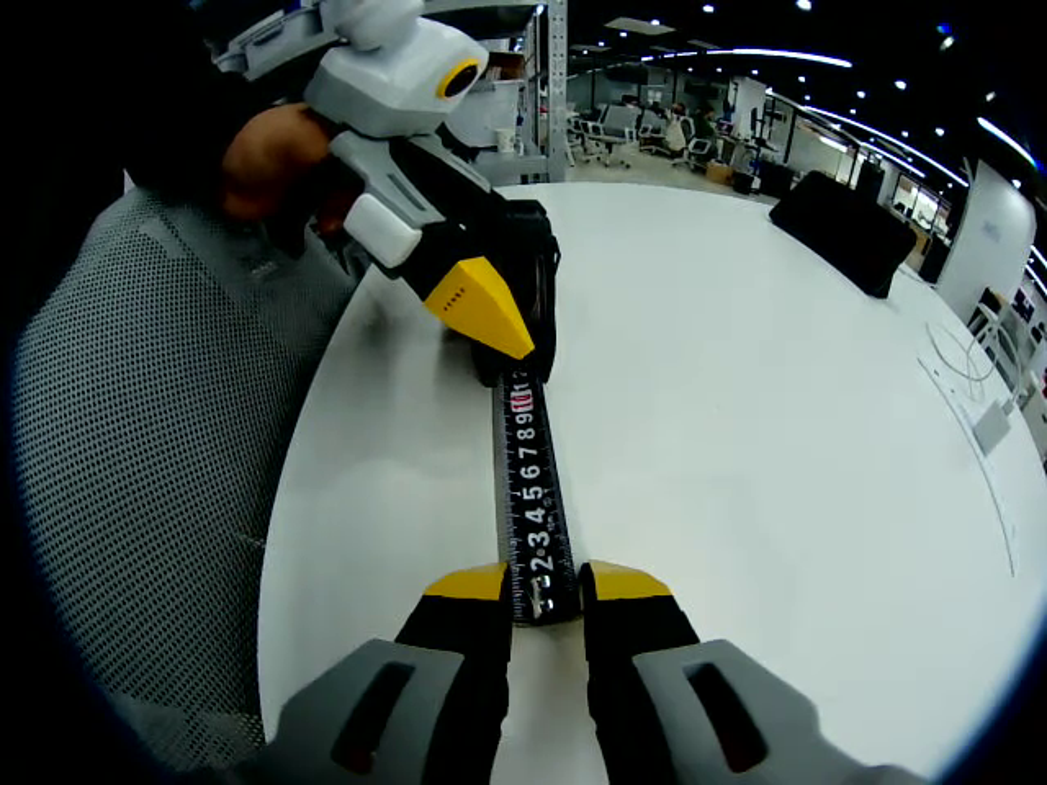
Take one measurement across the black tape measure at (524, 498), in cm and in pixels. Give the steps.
Physical size: about 2.4 cm
Edge pixels: (499, 503), (560, 492)
Apparent size = sqrt((560 - 499)^2 + (503 - 492)^2) = 62 px
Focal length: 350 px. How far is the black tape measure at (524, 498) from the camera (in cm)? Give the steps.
Distance from the camera = focal length * physical size / apparent size = 350 * 2.4 / 62 = 13.5 cm
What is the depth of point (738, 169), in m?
2.963
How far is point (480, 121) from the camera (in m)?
0.848
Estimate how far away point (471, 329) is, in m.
0.148
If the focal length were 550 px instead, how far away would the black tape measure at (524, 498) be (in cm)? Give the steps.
Distance from the camera = focal length * physical size / apparent size = 550 * 2.4 / 62 = 21.3 cm
